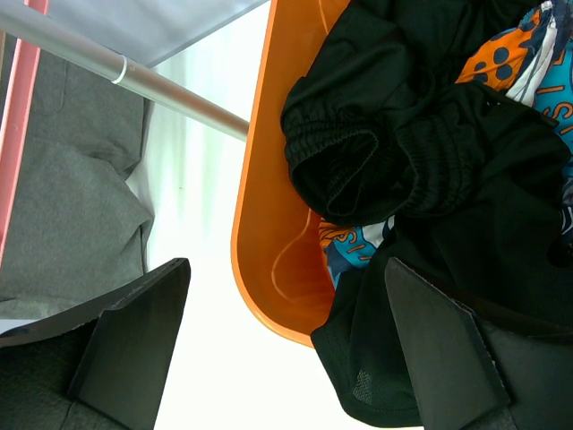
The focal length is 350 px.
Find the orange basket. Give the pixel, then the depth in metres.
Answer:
(260, 179), 0.322 metres

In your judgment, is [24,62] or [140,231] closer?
[24,62]

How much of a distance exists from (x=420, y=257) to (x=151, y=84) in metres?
0.261

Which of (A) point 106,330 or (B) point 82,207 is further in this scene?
(B) point 82,207

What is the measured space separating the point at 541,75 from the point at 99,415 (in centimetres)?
33.2

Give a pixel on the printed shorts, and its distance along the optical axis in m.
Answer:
[501,63], 0.277 m

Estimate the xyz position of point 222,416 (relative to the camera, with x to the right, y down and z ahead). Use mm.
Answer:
(-96, 278, 491)

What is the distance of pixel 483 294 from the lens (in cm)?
21.6

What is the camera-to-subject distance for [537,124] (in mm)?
262

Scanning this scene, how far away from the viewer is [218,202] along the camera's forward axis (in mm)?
552

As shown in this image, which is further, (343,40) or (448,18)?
(343,40)

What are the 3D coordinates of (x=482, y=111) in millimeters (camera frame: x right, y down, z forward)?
(154, -86, 279)

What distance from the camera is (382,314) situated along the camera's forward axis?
244 mm

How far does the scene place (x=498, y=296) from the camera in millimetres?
212

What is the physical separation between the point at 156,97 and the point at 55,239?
0.337m

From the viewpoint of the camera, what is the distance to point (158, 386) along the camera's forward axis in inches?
4.51

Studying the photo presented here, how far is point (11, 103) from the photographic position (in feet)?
0.947

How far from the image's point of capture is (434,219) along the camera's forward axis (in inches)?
11.25

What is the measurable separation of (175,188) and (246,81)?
0.220 meters
